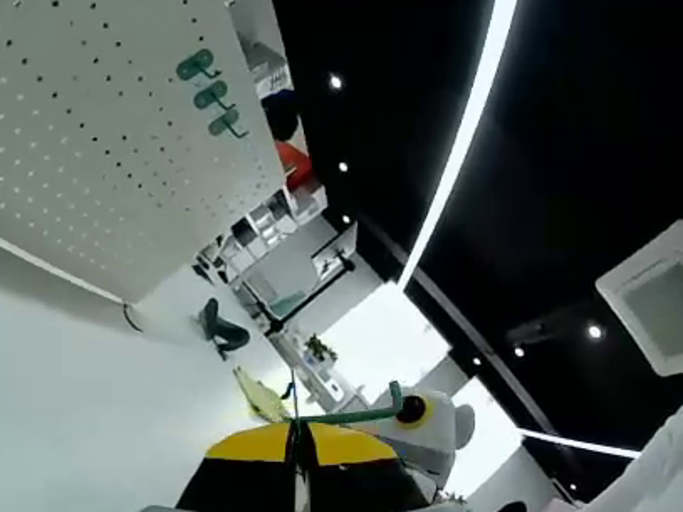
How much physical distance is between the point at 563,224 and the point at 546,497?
17.281 feet

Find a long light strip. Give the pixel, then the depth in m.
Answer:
(487, 47), 1.597 m

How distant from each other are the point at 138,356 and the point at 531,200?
10.061 ft

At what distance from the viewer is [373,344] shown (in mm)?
5635

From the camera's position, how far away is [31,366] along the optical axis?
225 mm

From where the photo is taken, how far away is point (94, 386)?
30.9cm

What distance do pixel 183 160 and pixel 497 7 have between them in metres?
1.764

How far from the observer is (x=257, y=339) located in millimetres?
1656

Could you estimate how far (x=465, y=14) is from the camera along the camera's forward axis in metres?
1.973

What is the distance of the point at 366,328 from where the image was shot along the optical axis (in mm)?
5727

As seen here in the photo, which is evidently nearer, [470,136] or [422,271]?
[470,136]

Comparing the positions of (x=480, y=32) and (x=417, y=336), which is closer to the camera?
(x=480, y=32)

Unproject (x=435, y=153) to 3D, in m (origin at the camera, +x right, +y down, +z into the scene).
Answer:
(0.960, -1.014, 3.382)

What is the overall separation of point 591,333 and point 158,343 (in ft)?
12.518

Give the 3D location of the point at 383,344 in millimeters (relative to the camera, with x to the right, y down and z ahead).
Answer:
(705, 1442, 5665)

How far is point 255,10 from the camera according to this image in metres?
2.658

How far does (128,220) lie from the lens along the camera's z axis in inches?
16.53

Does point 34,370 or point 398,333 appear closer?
point 34,370
